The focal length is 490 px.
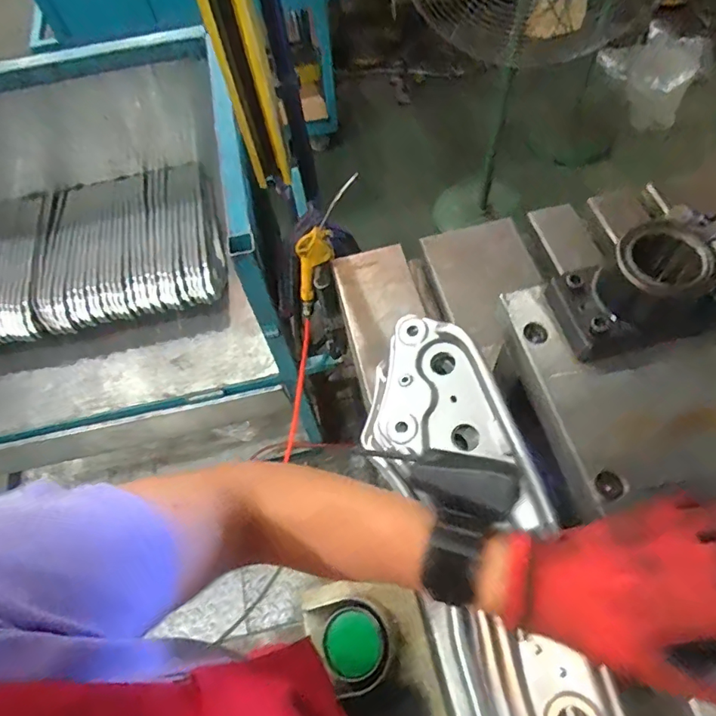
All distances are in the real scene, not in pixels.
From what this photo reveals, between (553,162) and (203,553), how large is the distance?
223.6 centimetres

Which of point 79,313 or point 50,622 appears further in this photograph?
point 79,313

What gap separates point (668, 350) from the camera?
1.318ft

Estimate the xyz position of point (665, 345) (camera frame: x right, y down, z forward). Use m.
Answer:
(0.251, -0.010, 0.403)

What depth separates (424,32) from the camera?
1.613 meters

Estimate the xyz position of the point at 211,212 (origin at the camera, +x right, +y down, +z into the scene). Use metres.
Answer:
(-0.301, -0.298, 1.010)

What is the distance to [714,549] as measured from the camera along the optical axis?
0.253m

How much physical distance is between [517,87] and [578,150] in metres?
0.395

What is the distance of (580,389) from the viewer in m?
0.393

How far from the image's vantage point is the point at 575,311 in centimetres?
40.1

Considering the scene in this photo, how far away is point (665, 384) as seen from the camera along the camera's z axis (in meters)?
0.389

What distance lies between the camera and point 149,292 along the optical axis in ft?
3.271

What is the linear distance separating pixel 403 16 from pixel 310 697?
1799 millimetres

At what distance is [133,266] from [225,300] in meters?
0.195

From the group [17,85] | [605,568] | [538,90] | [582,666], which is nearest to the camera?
[605,568]

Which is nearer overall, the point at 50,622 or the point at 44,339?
the point at 50,622

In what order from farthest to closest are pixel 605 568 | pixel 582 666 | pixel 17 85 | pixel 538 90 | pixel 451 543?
pixel 538 90, pixel 17 85, pixel 582 666, pixel 451 543, pixel 605 568

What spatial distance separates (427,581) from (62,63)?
998mm

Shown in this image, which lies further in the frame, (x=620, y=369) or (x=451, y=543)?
(x=620, y=369)

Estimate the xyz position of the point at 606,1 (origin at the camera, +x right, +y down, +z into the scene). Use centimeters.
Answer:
(93.4, -134.4, 185.6)

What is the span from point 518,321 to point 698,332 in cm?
14.1

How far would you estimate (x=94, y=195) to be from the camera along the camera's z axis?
1095mm

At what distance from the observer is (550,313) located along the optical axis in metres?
0.424
